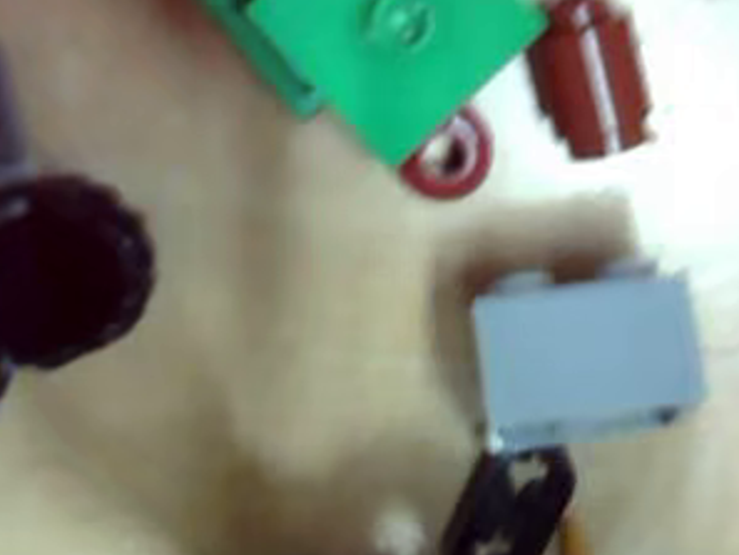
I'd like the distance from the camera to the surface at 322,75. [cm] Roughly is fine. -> 7 cm
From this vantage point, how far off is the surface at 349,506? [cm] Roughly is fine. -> 8 cm
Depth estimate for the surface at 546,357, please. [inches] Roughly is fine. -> 3 in
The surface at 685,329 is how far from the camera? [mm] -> 69 mm
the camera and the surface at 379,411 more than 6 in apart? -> no
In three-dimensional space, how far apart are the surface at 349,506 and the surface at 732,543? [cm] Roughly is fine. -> 4 cm
